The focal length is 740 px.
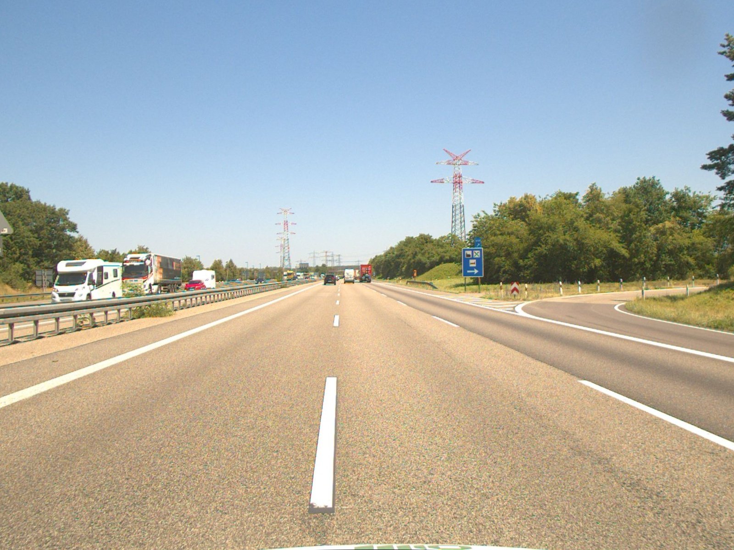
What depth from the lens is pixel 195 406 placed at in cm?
862

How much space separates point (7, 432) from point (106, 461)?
165cm

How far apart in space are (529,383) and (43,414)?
20.9ft

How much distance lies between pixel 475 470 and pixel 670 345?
13.0 m

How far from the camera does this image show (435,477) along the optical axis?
5.78 m

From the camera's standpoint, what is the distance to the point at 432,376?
11.2 metres

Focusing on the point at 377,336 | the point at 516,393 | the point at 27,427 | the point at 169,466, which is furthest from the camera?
the point at 377,336

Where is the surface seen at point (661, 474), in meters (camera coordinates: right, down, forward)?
(2.29, 1.48, 5.73)

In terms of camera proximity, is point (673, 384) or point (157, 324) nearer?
point (673, 384)

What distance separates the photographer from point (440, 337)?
1845 centimetres

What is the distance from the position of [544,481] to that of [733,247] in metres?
49.0

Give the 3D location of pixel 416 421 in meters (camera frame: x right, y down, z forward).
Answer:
(0.52, 1.47, 7.77)

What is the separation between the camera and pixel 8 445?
6.61 meters

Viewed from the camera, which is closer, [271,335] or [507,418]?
[507,418]

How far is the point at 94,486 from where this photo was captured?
539 cm

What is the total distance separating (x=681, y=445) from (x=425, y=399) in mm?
3204

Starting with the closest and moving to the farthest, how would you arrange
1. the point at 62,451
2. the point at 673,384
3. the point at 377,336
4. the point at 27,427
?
the point at 62,451 < the point at 27,427 < the point at 673,384 < the point at 377,336

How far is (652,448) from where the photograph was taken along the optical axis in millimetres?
6656

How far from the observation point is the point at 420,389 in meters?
10.0

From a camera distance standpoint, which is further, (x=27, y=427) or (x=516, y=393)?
(x=516, y=393)

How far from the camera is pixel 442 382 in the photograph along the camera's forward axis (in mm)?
10701

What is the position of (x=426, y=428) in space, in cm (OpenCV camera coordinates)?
(60, 147, 745)

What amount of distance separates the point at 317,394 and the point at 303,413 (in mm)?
1321
